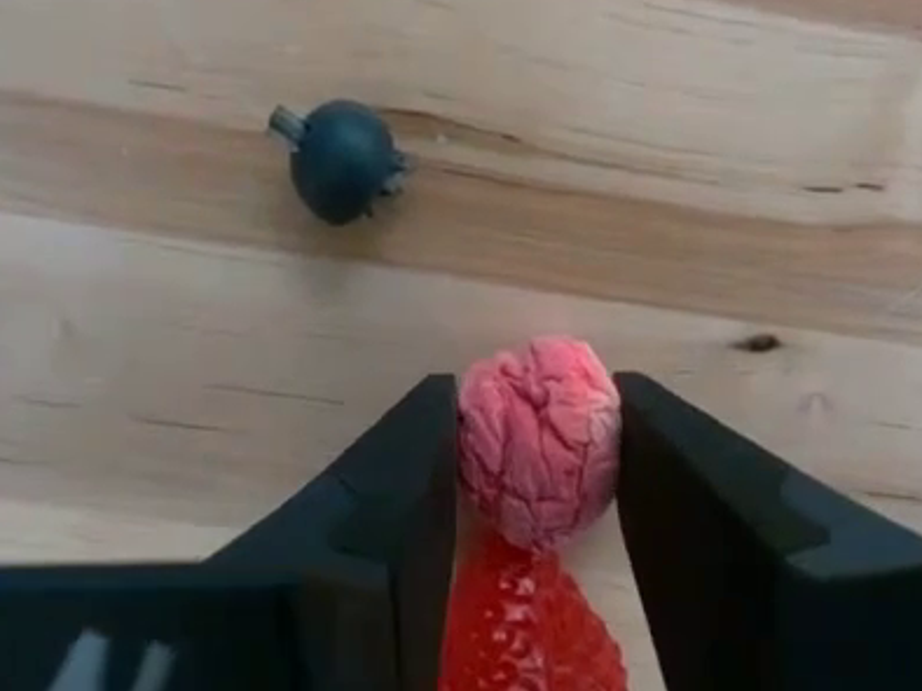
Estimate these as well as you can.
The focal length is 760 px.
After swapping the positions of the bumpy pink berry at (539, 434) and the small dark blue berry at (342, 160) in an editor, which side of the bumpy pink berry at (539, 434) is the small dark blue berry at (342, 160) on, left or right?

right

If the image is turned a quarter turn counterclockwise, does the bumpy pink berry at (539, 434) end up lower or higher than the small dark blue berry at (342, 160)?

higher

